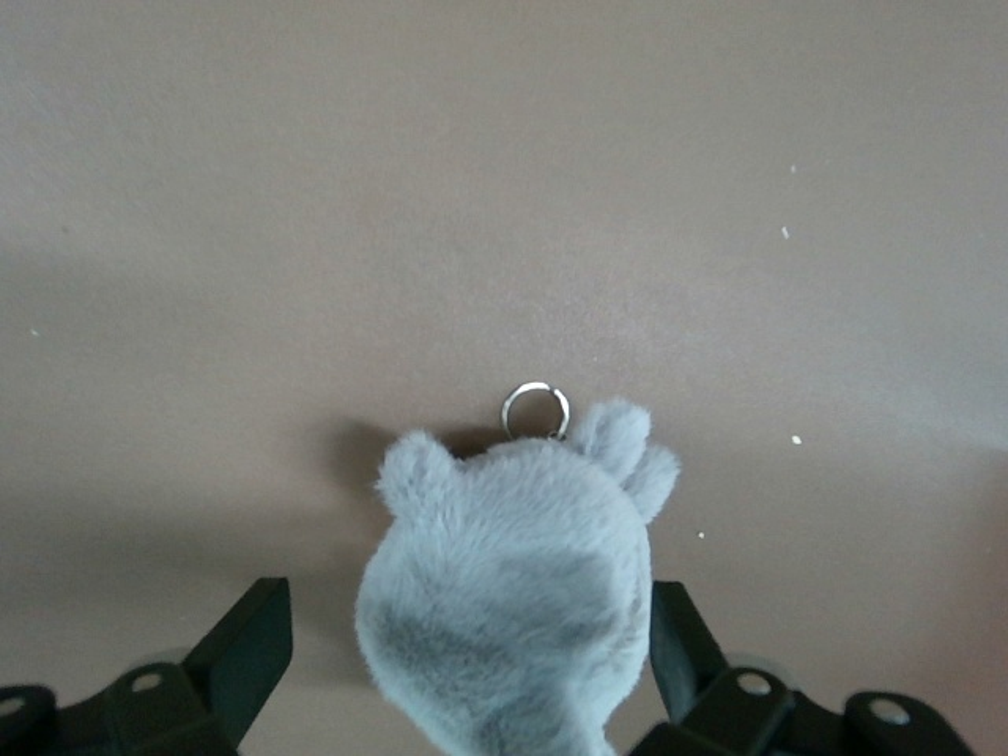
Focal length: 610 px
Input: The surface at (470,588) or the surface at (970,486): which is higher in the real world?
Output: The surface at (470,588) is higher.
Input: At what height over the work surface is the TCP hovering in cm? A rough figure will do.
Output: I'd estimate 4 centimetres.
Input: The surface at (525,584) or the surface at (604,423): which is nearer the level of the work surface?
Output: It's the surface at (604,423).
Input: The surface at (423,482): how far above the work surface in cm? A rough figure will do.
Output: It's 4 centimetres up.
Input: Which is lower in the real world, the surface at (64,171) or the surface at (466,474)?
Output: The surface at (64,171) is lower.
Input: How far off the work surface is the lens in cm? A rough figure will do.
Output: The camera is at 19 centimetres.
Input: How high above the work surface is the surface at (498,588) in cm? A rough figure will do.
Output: Its height is 5 centimetres.
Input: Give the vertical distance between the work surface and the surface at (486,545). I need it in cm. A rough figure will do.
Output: Its height is 5 centimetres.
